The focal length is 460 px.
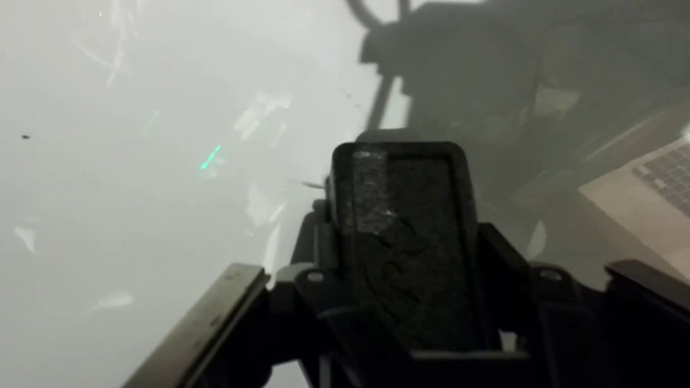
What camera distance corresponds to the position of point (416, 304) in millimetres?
143

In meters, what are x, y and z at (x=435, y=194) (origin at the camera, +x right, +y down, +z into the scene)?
(0.032, 0.000, 0.163)

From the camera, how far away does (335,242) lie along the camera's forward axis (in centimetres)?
14.8

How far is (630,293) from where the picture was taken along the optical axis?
118mm

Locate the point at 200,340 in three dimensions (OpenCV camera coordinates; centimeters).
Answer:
(-3.0, 3.1, 9.5)

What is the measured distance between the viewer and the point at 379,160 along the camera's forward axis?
0.545 feet

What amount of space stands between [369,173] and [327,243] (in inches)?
1.31

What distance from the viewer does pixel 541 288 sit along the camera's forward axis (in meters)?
0.120

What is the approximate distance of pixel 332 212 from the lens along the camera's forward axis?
0.527 feet

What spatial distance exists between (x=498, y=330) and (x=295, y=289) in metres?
0.068

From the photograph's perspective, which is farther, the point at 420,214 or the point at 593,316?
the point at 420,214

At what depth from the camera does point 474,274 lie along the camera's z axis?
14.8 cm

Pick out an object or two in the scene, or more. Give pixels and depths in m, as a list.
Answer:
- black block (406, 230): 0.155 m

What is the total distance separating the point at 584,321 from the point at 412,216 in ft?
0.221

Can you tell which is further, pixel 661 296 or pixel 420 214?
pixel 420 214

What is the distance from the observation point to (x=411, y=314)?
14.1cm

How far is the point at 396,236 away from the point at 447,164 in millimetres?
36
